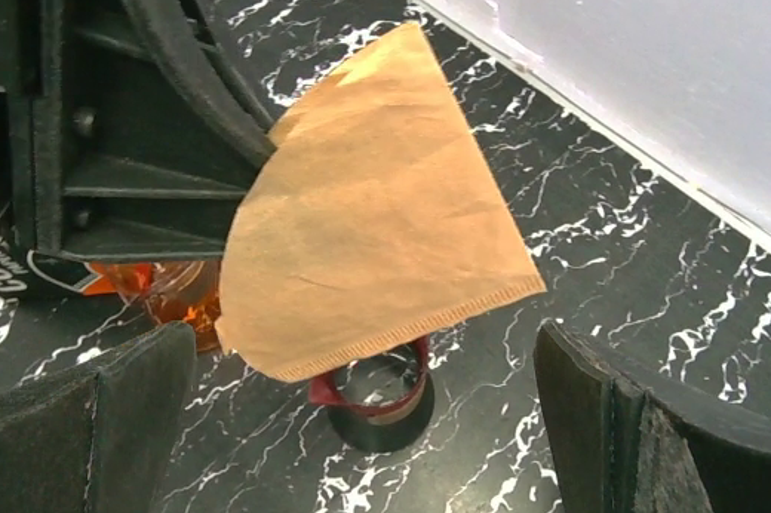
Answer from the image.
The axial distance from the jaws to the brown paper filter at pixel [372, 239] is 3.4cm.
